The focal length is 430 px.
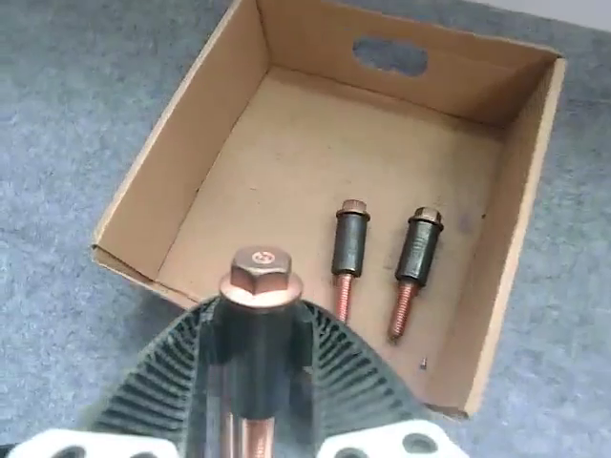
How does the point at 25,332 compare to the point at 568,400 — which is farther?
the point at 25,332

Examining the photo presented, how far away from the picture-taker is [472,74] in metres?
0.27

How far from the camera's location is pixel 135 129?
1.059ft

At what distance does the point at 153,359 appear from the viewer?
0.10 meters

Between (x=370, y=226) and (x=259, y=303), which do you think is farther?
(x=370, y=226)

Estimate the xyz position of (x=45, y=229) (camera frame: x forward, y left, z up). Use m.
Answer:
(0.304, 0.177, -0.006)

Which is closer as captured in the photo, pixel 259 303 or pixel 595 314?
pixel 259 303

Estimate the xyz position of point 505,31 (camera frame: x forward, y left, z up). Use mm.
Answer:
(323, -152, 141)

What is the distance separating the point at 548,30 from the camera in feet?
1.04

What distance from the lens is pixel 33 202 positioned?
0.31 metres

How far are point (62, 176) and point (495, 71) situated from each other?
0.30 m

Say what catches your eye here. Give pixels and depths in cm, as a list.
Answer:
- sleeved bolt (260, 287): 11.0 cm
- open cardboard box (182, 162): 26.8 cm

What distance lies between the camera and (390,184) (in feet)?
0.93

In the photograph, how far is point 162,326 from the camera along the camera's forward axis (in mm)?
269

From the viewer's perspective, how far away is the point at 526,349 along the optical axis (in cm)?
23.8

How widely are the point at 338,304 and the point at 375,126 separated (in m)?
0.13

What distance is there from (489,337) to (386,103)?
18.6 cm

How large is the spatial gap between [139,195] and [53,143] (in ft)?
0.46
